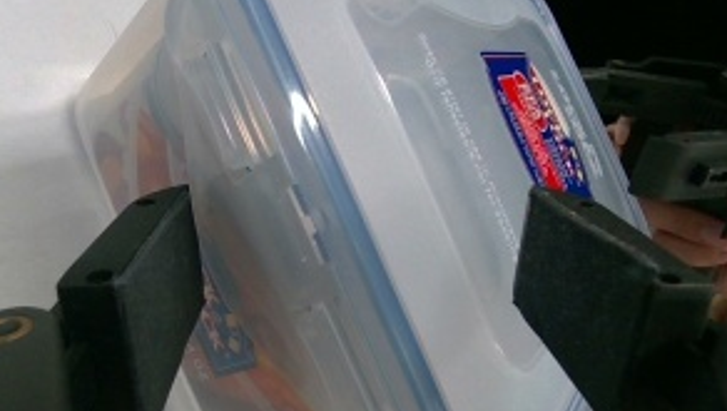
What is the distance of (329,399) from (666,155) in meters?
0.17

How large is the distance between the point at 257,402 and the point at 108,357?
40 mm

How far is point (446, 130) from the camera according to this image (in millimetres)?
108

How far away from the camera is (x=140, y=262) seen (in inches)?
2.61

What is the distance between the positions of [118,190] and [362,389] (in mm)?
69

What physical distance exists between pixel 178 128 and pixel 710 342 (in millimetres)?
83

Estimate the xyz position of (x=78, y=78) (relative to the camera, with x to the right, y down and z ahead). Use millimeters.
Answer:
(-72, -32, 132)

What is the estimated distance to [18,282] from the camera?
0.10m

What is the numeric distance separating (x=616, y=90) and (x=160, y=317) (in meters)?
0.26

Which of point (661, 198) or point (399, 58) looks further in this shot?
point (661, 198)

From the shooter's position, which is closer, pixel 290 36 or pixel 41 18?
pixel 290 36

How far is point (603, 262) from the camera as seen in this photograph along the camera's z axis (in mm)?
76

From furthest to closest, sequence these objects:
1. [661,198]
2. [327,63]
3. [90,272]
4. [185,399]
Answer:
1. [661,198]
2. [185,399]
3. [327,63]
4. [90,272]

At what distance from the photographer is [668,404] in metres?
0.07

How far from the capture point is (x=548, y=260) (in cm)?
8.9

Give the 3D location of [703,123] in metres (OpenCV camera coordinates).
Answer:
(0.159, -0.038, 0.268)

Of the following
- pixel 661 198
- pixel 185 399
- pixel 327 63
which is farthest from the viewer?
pixel 661 198

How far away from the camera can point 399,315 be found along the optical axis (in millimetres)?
73

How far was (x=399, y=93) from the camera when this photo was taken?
0.10 meters

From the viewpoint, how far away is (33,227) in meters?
0.11

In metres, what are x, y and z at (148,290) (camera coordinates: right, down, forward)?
(-0.028, 0.011, 0.068)

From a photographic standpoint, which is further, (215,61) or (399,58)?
(399,58)

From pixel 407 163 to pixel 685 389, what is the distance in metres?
0.05
